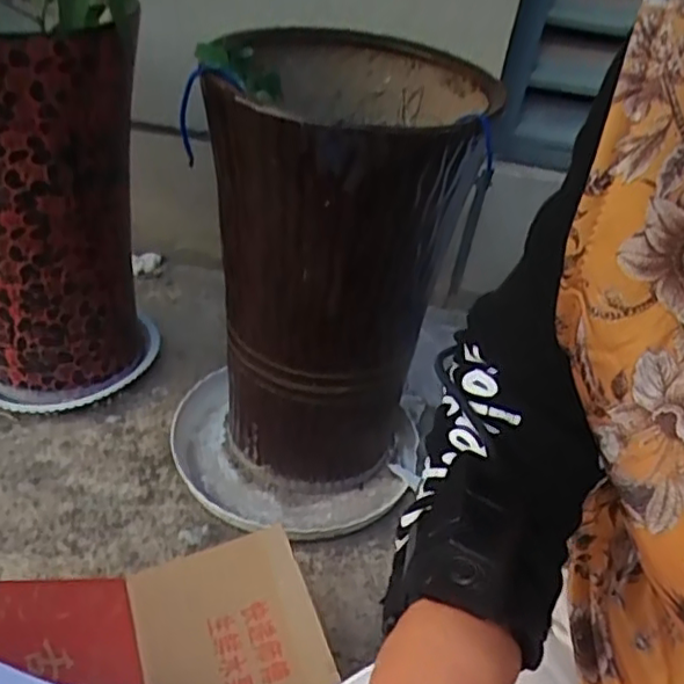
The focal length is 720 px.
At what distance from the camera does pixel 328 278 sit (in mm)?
735

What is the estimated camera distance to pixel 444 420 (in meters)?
0.364

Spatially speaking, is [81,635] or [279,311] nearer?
[81,635]

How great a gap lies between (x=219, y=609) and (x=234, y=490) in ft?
0.795

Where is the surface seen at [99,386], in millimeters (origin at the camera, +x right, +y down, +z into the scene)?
(-342, 63, 1012)

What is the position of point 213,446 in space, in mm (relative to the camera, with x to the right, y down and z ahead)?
(-175, 143, 979)

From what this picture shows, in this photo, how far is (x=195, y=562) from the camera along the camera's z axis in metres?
0.692

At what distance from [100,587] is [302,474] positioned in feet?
1.004

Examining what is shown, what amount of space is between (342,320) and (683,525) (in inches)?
21.61

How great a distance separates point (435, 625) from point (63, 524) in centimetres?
68.4

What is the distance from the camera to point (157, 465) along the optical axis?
3.057ft

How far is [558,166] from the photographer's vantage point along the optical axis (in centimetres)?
122.3

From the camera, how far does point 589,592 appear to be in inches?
17.06

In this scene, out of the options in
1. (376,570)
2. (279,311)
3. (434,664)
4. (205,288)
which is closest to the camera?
(434,664)

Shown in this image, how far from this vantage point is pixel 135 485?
0.905 m

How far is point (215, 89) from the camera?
647mm

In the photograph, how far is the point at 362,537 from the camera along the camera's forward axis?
88.5cm

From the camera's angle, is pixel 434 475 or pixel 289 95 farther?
pixel 289 95

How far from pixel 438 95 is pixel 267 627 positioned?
23.31 inches

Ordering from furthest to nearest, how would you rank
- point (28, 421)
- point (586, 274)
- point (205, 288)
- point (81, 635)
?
point (205, 288), point (28, 421), point (81, 635), point (586, 274)

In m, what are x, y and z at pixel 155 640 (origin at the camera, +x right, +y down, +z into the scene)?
(-0.173, 0.277, 0.667)

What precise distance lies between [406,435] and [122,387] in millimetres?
413

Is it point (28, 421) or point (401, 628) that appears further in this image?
point (28, 421)
